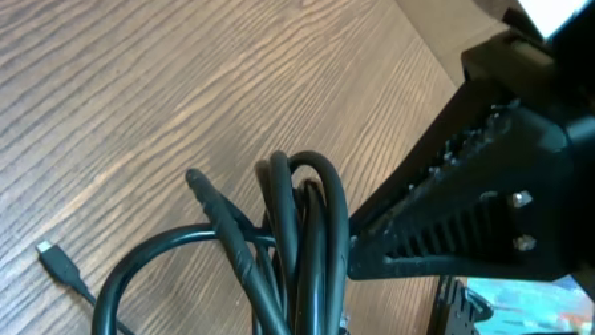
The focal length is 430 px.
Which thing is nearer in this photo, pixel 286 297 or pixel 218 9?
pixel 286 297

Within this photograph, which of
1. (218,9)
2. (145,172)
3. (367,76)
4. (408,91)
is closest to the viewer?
(145,172)

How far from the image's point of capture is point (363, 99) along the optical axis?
1.903ft

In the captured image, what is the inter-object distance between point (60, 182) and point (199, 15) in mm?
222

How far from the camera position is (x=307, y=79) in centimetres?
51.3

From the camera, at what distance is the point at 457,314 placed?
1.635 feet

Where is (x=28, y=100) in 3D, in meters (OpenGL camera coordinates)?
(-0.180, 0.045, -0.300)

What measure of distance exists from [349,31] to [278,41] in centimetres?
16.1

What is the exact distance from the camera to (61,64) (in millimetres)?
325

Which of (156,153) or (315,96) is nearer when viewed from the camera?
(156,153)

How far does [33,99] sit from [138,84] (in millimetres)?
80

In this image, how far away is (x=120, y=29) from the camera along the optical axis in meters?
0.369

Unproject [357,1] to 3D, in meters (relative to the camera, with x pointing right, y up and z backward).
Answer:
(0.093, 0.251, -0.668)

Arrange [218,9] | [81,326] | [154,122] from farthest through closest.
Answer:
[218,9], [154,122], [81,326]

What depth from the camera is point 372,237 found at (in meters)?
0.148

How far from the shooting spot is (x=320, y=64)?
542 mm

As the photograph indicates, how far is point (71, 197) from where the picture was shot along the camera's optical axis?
29.4cm

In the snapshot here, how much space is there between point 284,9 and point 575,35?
0.443 meters

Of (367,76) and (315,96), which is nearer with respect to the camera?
(315,96)

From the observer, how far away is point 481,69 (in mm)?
157

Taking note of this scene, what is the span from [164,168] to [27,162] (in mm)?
92

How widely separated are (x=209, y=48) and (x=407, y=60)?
0.392 meters

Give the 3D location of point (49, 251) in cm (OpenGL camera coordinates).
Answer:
(-15.2, -5.2, -26.9)
